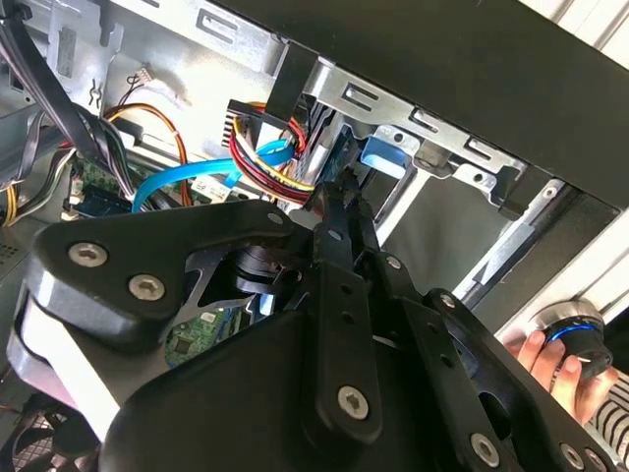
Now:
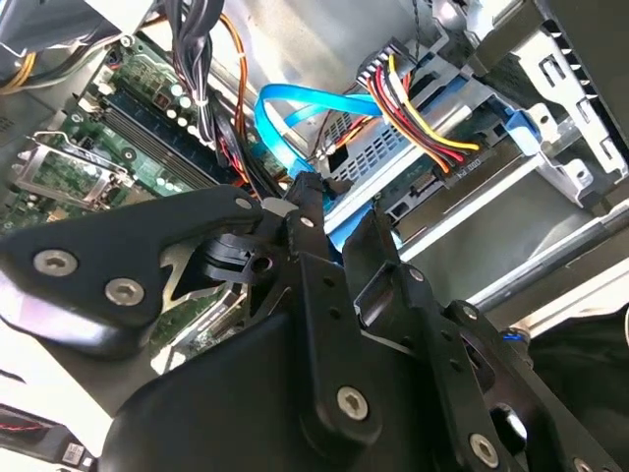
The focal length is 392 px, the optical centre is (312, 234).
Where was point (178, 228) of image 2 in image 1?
on the gripper
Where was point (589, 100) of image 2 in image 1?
[422, 110]
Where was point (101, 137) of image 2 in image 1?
hidden
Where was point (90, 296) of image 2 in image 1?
on the gripper
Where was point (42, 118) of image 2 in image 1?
hidden
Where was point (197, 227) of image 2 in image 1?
on the gripper
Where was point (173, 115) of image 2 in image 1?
hidden
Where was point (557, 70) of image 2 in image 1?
[364, 93]
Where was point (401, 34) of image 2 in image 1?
hidden
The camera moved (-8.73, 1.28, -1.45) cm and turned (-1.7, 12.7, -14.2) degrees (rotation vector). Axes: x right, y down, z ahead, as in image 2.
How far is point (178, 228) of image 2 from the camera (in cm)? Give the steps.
Same point in image 1: it moves with the camera, so can't triangulate
Depth by eye ≈ 8.8 cm
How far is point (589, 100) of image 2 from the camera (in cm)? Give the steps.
Same point in image 1: (422, 110)
Lens distortion: small
Corrected for the turn = (422, 110) rotated by (1.7, -12.7, 14.2) degrees = (361, 122)
Parallax in x = 361 − 589 = -228 px
Pixels from centre = 361 − 312 = 49 px
Depth = (focal length × move right − pixels from centre × move ahead) ÷ parallax = (392 × (-8.73) − 49 × (-1.45)) ÷ (-228) = (-3422.16 − (-71.05)) ÷ (-228) = -3351.11 ÷ (-228) = 14.7 cm
